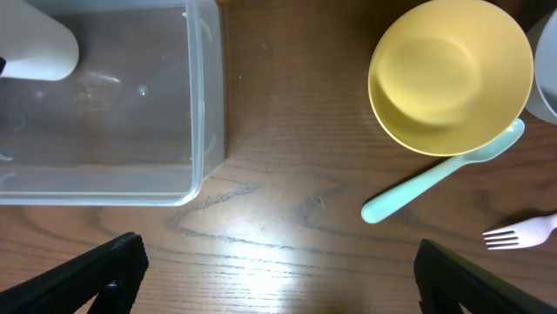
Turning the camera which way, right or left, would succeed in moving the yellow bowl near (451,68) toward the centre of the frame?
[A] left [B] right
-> B
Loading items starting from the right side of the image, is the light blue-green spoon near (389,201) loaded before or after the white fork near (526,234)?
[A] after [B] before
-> A
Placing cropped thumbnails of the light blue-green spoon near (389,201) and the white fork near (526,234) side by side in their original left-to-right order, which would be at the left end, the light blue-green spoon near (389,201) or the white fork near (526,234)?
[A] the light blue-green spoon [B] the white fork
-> A
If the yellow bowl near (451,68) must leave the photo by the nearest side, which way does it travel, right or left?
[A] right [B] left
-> A
